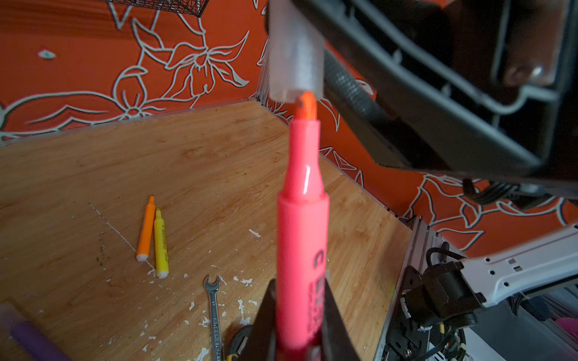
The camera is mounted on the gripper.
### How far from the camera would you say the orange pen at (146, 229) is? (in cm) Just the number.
34.6

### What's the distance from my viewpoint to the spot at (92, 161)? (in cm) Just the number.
40.5

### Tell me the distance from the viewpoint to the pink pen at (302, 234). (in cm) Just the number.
5.5

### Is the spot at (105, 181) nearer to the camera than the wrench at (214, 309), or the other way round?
wrench at (214, 309)

